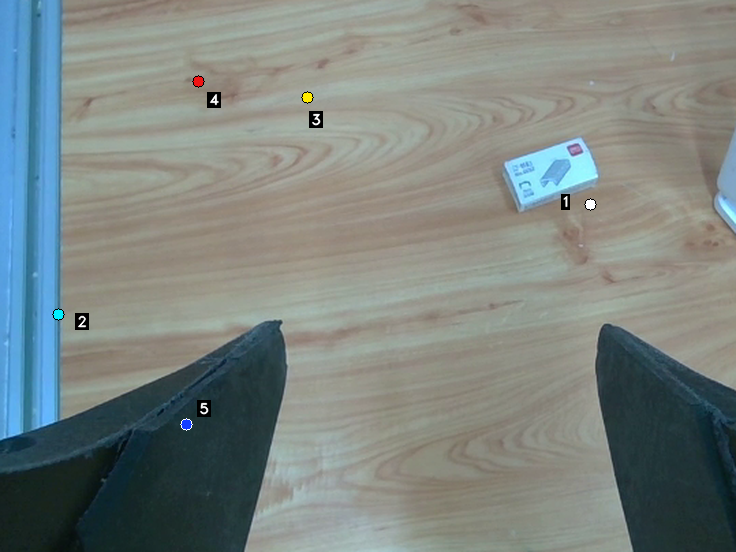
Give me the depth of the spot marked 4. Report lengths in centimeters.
41.9cm
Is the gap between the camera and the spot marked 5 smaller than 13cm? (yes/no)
yes
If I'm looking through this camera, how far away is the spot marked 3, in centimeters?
40.8cm
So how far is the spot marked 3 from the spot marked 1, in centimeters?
20.3cm
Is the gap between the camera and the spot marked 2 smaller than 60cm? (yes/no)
yes
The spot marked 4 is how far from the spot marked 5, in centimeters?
37.0cm
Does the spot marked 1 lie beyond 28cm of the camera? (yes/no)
yes
